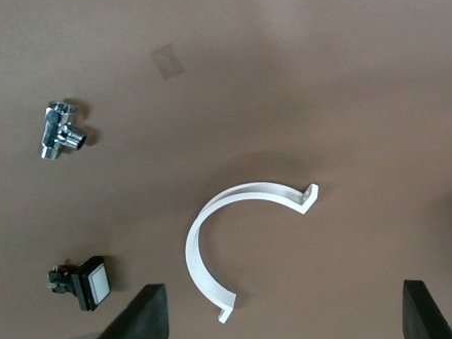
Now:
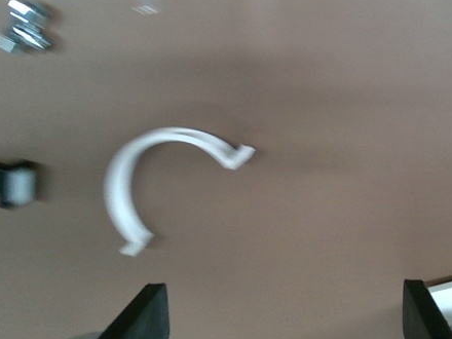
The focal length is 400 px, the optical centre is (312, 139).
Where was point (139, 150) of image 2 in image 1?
[204, 219]
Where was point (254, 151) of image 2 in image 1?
[321, 187]
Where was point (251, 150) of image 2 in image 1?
[318, 187]
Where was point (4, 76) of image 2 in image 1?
[51, 181]
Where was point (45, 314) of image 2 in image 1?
out of view
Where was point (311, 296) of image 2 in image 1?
hidden
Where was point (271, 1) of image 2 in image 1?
[300, 31]
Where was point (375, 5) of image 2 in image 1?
[411, 4]
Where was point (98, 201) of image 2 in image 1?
[176, 277]
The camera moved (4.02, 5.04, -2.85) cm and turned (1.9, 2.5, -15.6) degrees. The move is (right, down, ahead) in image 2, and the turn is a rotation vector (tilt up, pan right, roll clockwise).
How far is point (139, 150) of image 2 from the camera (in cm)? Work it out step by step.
Same point in image 1: (204, 219)
Lens distortion: small
Without the rotation = (204, 219) rotated by (-1.9, -2.5, 15.6) degrees = (165, 199)
Shift in y = 199 - 150 = 49 px
Pixels from centre = 199 - 139 = 60 px
Depth = (focal length * move down - pixels from centre * move ahead) / shift = (400 * 5.04 - 60 * (-2.85)) / 49 = (2016 - (-171)) / 49 = 2187 / 49 = 44.6 cm
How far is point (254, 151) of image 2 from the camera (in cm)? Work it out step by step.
Same point in image 1: (321, 187)
Lens distortion: small
Without the rotation = (321, 187) rotated by (-1.9, -2.5, 15.6) degrees = (289, 199)
Shift in y = 199 - 151 = 48 px
Pixels from centre = 199 - 139 = 60 px
Depth = (focal length * move down - pixels from centre * move ahead) / shift = (400 * 5.04 - 60 * (-2.85)) / 48 = (2016 - (-171)) / 48 = 2187 / 48 = 45.6 cm
